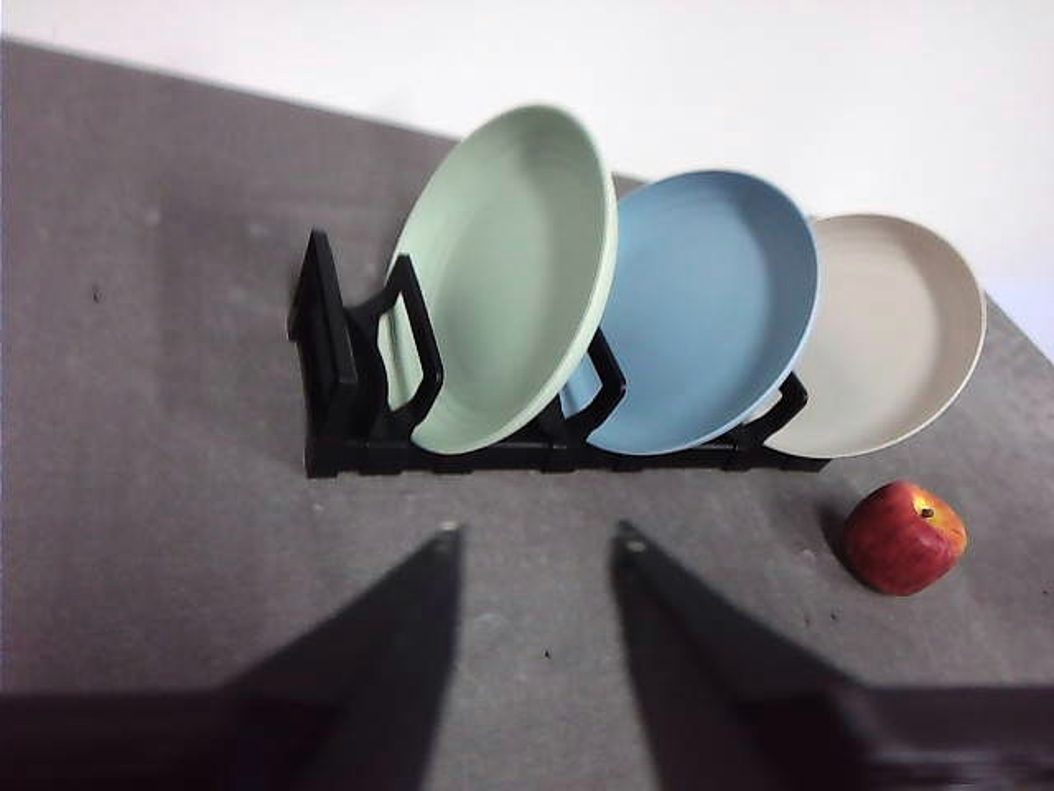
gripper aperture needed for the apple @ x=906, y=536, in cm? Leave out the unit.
7.7
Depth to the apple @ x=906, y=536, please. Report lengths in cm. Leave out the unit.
50.5
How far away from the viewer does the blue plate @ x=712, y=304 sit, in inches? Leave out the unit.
19.3
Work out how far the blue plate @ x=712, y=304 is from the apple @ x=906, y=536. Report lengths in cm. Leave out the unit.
20.5
